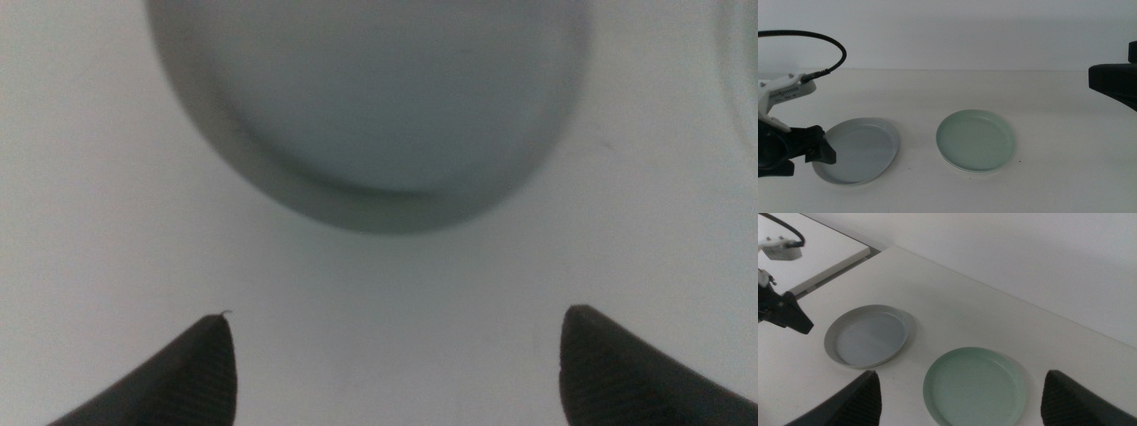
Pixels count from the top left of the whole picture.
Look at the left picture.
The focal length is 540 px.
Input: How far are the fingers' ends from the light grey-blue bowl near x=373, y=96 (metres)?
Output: The gap is 0.146 metres.
